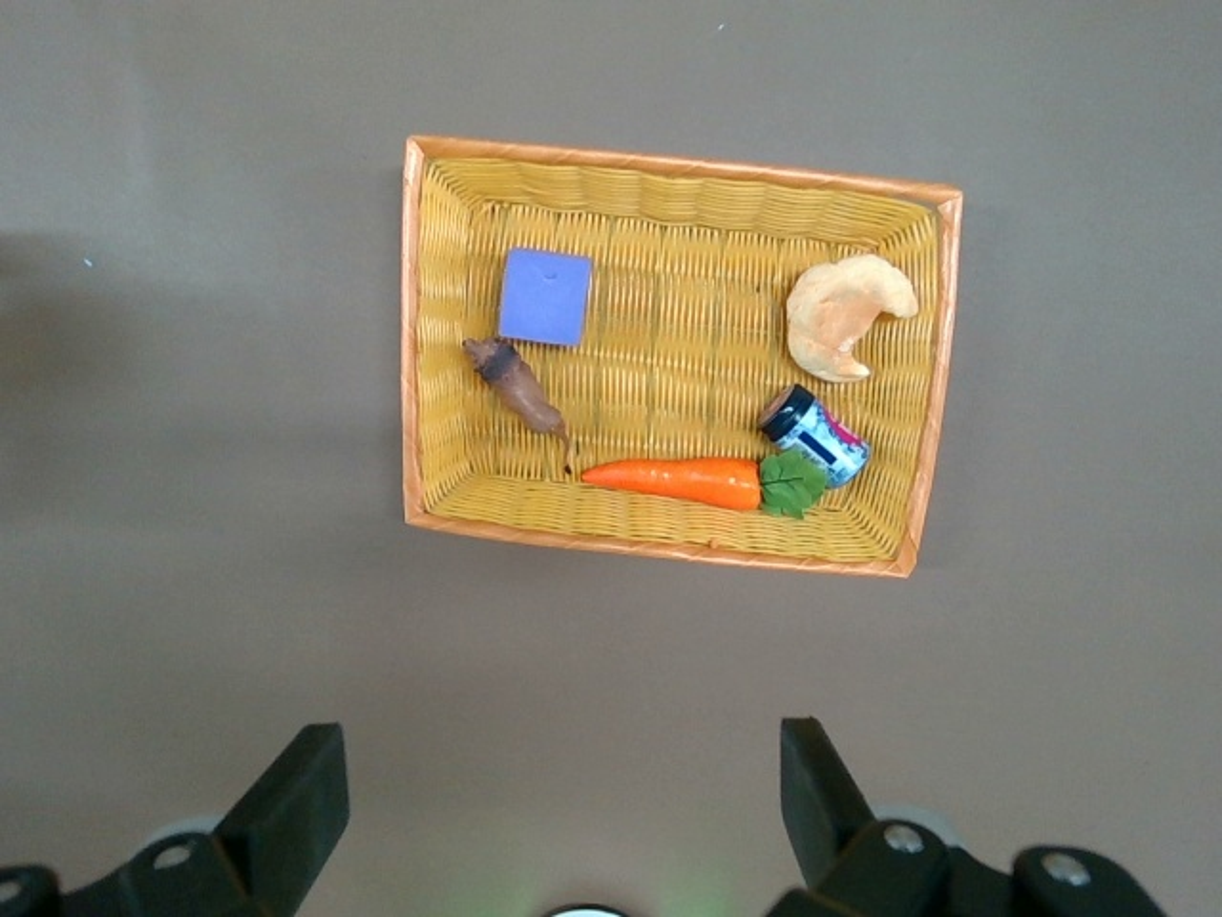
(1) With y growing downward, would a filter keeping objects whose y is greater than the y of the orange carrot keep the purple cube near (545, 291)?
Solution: no
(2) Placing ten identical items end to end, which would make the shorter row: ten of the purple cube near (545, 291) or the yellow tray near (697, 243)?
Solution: the purple cube
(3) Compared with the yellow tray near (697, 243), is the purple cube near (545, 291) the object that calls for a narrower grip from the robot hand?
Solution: yes
